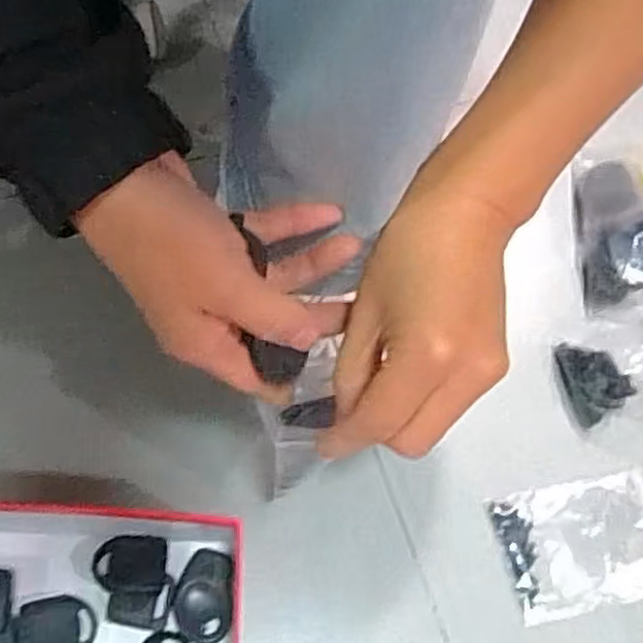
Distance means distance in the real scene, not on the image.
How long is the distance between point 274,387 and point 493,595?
0.670 ft

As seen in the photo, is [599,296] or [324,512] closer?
[324,512]

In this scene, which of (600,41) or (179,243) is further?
(600,41)

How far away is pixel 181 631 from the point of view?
37.1 cm

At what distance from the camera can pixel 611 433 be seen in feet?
1.514

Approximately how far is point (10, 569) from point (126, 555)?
0.200 ft

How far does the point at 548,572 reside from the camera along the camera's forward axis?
0.419 metres

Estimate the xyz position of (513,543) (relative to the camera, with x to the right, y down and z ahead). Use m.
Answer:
(0.108, 0.126, 0.424)

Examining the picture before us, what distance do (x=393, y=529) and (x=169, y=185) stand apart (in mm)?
269

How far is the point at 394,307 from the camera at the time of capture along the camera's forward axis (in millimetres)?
272

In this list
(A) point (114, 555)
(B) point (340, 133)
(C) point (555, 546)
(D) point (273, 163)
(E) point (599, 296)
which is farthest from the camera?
(E) point (599, 296)

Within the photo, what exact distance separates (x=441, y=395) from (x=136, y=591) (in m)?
0.213

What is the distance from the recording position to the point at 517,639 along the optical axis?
1.326 ft

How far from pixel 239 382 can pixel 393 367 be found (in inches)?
2.55

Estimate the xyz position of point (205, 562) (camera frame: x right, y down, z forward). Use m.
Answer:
(-0.065, 0.130, 0.385)

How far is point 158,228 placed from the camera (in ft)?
0.741

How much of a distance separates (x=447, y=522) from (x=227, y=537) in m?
0.128

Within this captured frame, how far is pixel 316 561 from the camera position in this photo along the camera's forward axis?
0.408 metres

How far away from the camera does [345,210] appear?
0.289 metres

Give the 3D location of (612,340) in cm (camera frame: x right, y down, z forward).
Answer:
(18.6, 1.1, 47.7)

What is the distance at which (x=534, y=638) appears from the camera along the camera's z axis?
15.98 inches

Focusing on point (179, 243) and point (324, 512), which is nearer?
point (179, 243)

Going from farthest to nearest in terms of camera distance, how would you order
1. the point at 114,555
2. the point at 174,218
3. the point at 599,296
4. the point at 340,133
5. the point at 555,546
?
1. the point at 599,296
2. the point at 555,546
3. the point at 114,555
4. the point at 340,133
5. the point at 174,218
